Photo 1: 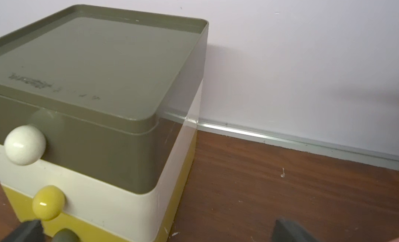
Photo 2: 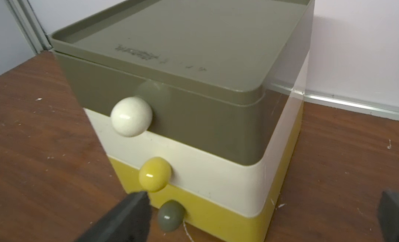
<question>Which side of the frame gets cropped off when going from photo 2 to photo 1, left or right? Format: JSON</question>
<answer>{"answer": "left"}</answer>
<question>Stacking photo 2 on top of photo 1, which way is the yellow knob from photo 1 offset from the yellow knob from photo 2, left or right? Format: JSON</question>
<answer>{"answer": "left"}</answer>
